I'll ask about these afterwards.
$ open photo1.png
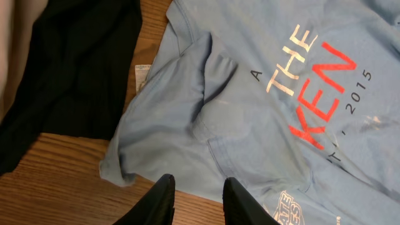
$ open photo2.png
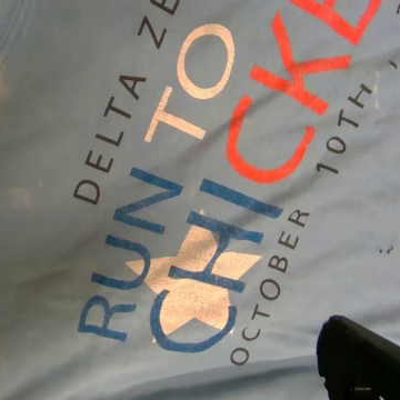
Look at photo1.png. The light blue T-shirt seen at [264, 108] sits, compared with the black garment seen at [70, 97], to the right in the photo.
